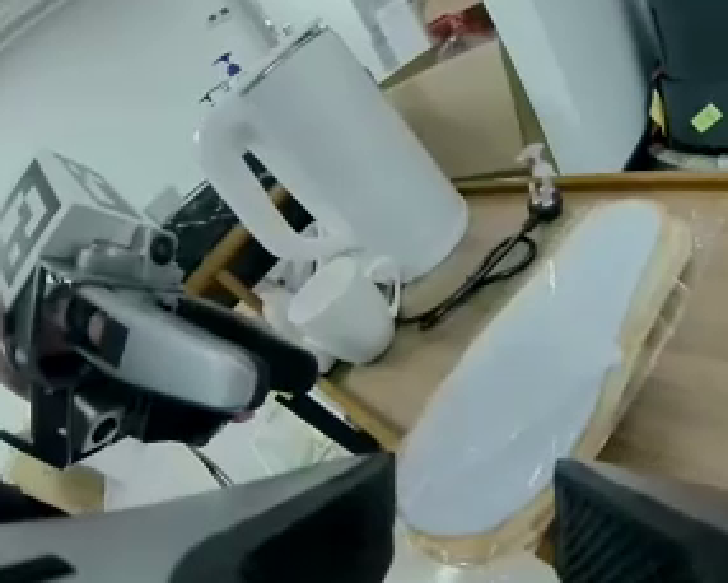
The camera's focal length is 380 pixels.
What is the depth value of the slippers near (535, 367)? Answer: 19.8 centimeters
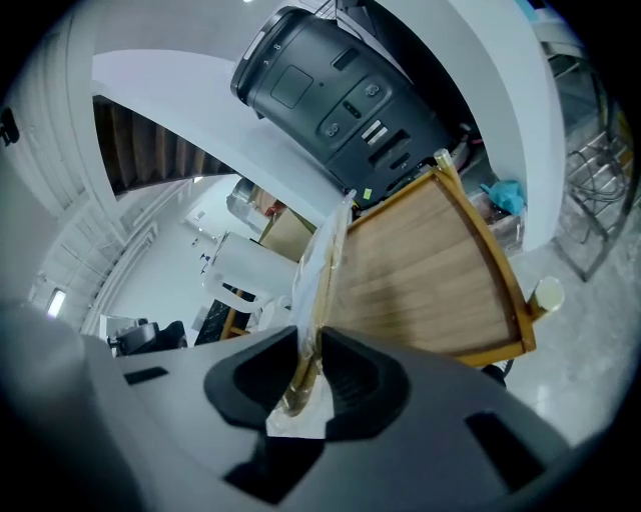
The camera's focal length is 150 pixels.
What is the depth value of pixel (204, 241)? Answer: 285.5 centimeters
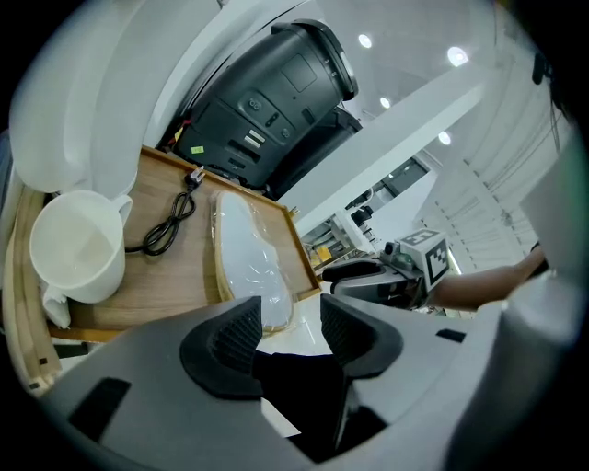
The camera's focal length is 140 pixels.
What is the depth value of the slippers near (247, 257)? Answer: 21.6 centimeters
